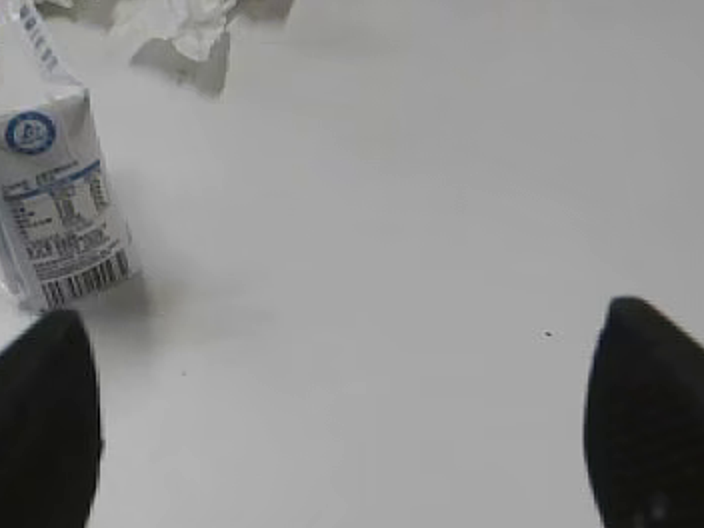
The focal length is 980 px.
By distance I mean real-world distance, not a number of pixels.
The Euclidean distance from pixel (x=323, y=147) to pixel (x=479, y=167) measures 0.067 m.
The straight-line distance between pixel (x=691, y=295) and pixel (x=213, y=315) is 0.184 m.
Pixel (x=323, y=147) has a depth from the camera of 0.417 m.
